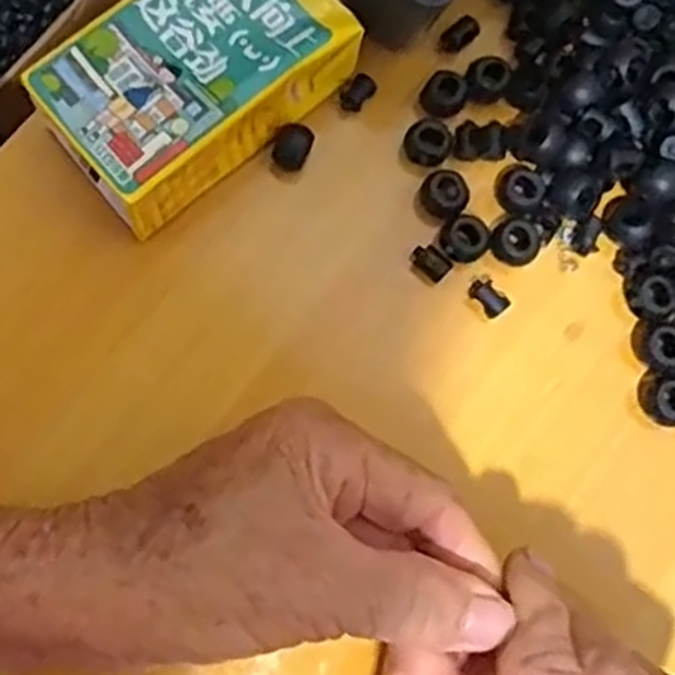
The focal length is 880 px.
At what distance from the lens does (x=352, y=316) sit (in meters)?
0.33

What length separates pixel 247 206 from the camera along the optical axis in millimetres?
337

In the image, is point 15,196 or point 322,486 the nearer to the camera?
point 322,486

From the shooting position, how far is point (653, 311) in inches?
13.28

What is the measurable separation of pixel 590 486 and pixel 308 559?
0.14 metres

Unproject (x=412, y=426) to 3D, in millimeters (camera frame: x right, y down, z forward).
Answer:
(26, 32, 327)

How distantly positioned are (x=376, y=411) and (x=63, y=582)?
139 millimetres

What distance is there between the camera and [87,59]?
295mm

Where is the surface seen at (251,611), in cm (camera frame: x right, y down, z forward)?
(-2.2, 6.8, 22.5)

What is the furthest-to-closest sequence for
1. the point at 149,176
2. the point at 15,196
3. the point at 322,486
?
the point at 15,196, the point at 149,176, the point at 322,486

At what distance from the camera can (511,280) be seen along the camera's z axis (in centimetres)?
34.2

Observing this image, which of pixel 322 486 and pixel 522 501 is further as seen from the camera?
pixel 522 501

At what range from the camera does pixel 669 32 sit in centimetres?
34.6

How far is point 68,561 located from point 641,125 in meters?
0.25

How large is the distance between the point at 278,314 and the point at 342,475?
95mm

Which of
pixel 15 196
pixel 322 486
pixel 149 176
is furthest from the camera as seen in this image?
pixel 15 196

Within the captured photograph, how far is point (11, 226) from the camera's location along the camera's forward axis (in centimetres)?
32.0

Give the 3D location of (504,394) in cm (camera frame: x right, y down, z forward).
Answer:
(6.0, 2.0, 33.5)

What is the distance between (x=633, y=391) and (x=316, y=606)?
0.17 metres

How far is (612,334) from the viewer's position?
34.4 cm

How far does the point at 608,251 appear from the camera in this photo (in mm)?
346

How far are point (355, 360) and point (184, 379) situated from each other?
0.208 ft
